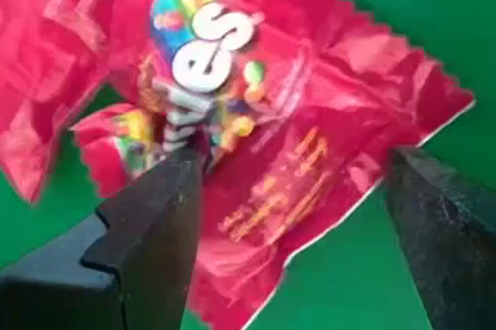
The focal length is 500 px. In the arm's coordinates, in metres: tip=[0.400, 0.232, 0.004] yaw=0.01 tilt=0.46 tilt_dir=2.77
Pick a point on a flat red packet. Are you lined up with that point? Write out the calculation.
Flat red packet: at (264, 126)
Going straight down, the gripper lands at: (310, 176)
Offset right in the picture ≈ -0.005 m
Offset up in the picture ≈ 0.014 m
Picture right, in the arm's axes = (cos(yaw), sin(yaw)) = (cos(0.01), sin(0.01)) = (1.000, 0.010)
Picture up, in the arm's axes = (-sin(yaw), cos(yaw)) = (-0.010, 1.000)
Move = offset right × picture right + offset up × picture up = -0.005 × (1.000, 0.010) + 0.014 × (-0.010, 1.000) = (-0.005, 0.014) m
New position = tip + move = (0.400, 0.232) + (-0.005, 0.014) = (0.395, 0.246) m
Length of the move = √((-0.005)² + 0.014²) = 0.015 m
Lined up (within 0.02 m)? 0.015 < 0.02, so yes
